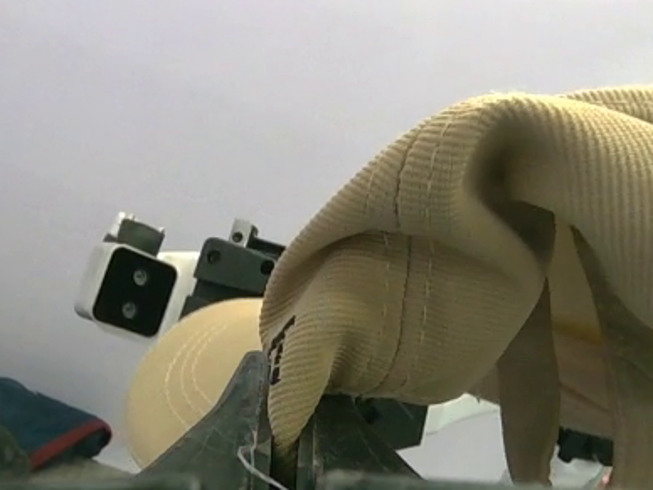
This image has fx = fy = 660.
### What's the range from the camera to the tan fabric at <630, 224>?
~0.100 meters.

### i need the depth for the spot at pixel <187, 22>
~0.787 meters.

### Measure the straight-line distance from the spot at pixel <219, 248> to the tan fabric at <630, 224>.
~0.243 meters.

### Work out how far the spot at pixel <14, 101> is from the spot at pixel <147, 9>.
~0.198 meters.

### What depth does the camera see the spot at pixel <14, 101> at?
~0.793 meters.

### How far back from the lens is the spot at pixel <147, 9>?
~0.780 meters.

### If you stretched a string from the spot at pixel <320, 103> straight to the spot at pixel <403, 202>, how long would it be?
~0.729 meters.

